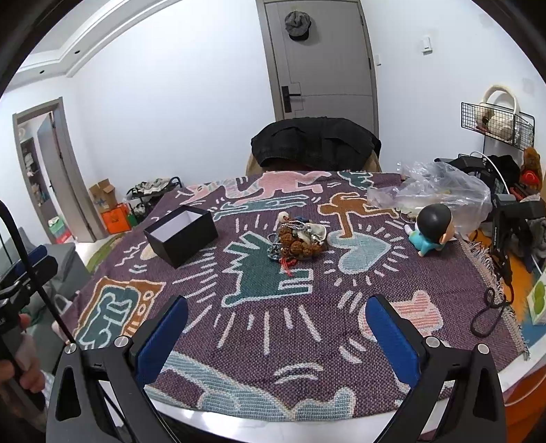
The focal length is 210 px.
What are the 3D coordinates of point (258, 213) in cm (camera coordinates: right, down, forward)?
(-3.4, -1.8, 48.8)

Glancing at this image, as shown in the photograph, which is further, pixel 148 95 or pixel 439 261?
pixel 148 95

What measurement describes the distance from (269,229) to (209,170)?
171.6 cm

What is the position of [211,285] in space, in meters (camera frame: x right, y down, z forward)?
(-0.096, 0.098, 0.312)

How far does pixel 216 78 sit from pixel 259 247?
5.774 feet

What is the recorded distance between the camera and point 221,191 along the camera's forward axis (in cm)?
64.5

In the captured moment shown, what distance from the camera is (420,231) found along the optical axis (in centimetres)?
27.6

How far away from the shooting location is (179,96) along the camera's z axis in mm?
1565

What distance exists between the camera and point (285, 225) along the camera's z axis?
0.341m

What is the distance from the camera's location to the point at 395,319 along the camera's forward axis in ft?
0.250

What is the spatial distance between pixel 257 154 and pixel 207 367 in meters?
0.723

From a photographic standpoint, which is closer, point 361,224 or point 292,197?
point 361,224

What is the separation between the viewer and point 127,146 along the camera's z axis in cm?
181.2

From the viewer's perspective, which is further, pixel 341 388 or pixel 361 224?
pixel 361 224

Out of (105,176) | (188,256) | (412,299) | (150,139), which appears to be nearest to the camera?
(412,299)

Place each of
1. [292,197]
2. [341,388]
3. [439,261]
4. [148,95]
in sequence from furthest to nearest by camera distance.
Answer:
[148,95], [292,197], [439,261], [341,388]

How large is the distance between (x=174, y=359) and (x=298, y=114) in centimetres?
180.6

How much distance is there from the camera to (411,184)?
34.1cm

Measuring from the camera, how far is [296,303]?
0.841 ft

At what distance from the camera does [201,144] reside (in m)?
1.815

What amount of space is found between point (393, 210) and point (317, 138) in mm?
461

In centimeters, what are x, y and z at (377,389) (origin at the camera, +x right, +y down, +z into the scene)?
(10.4, 16.5, 14.3)

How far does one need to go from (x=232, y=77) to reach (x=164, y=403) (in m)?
1.963
